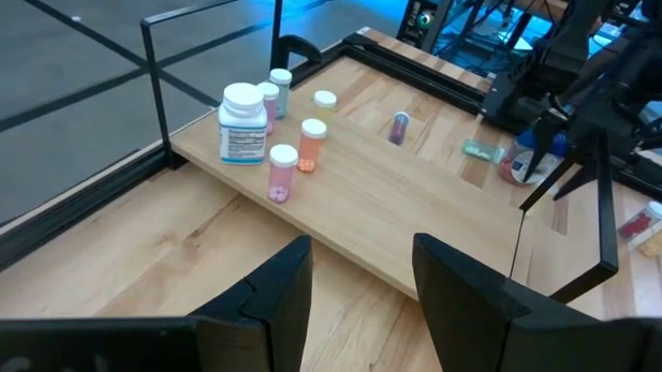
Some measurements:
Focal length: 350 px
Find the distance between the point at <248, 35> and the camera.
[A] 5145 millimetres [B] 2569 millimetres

B

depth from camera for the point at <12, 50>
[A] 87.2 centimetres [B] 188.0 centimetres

B

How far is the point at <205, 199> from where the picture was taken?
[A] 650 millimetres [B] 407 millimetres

B

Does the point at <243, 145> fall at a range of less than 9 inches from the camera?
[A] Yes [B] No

B

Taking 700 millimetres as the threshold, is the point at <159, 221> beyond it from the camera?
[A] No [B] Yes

A

